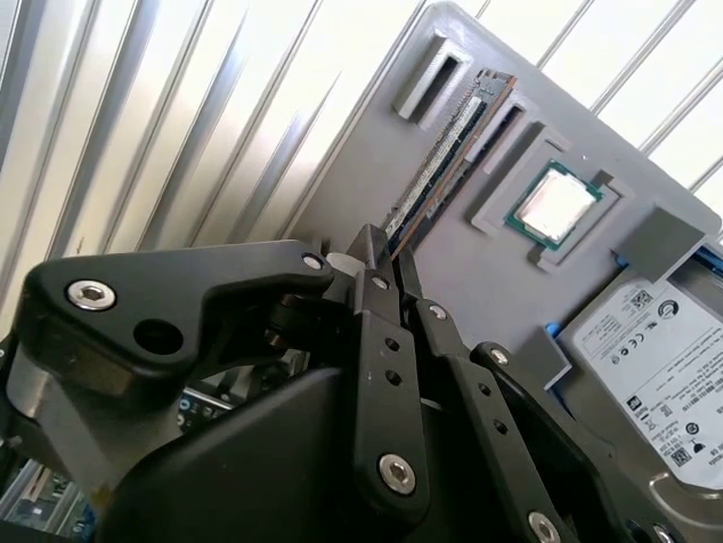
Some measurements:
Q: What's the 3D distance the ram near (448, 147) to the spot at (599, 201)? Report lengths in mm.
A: 131
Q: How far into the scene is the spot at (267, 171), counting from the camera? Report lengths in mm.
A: 228
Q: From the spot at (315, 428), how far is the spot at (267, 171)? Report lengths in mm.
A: 178
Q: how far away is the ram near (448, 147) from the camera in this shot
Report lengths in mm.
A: 139
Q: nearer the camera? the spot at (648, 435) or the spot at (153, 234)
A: spot at (648, 435)
